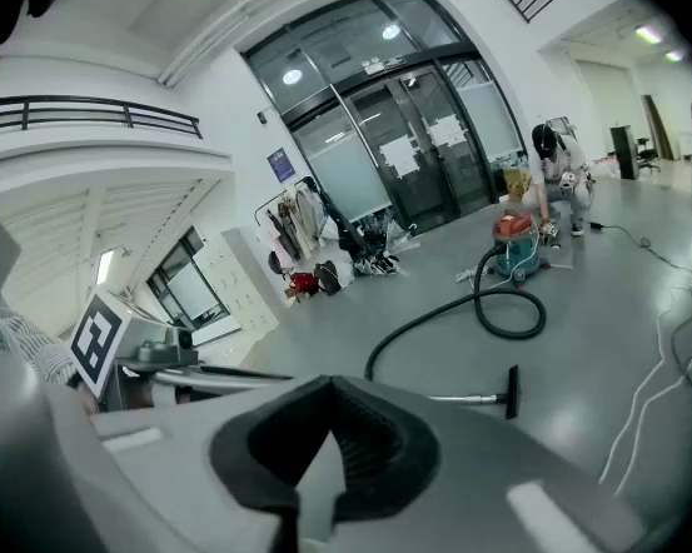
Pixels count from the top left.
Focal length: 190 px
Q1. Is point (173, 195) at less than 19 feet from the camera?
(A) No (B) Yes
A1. (B)

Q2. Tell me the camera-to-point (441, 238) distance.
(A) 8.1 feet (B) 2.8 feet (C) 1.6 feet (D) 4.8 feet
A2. (A)

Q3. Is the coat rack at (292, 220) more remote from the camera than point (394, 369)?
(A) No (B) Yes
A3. (B)

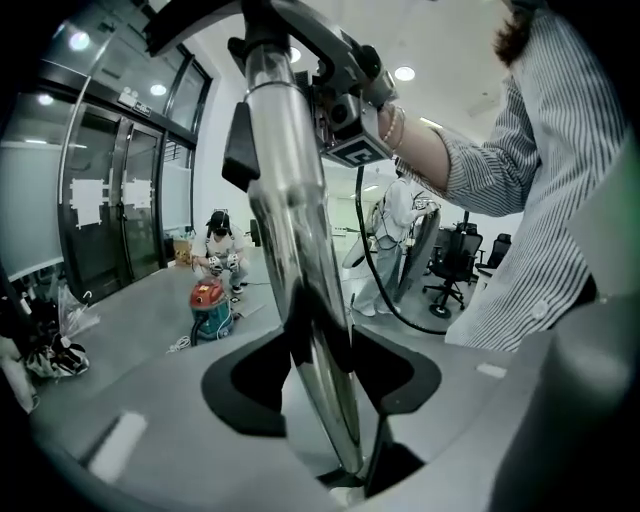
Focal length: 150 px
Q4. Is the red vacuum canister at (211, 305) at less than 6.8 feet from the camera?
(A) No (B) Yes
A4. (B)

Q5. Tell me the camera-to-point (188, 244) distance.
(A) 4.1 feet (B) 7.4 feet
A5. (B)

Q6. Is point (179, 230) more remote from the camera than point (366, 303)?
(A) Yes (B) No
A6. (A)

